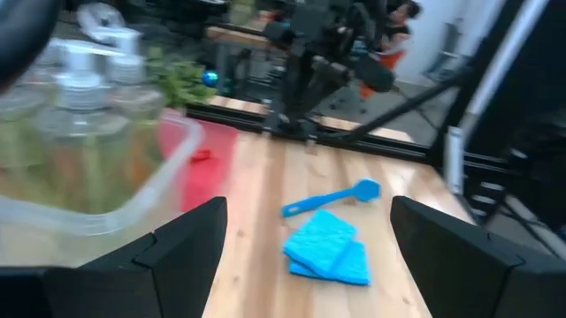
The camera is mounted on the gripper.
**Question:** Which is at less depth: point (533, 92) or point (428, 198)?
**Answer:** point (428, 198)

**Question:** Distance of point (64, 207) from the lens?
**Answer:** 0.232 metres

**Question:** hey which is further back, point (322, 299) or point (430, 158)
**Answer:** point (430, 158)

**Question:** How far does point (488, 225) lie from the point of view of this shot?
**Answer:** 0.781 metres

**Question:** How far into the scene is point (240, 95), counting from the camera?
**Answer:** 2.540 metres

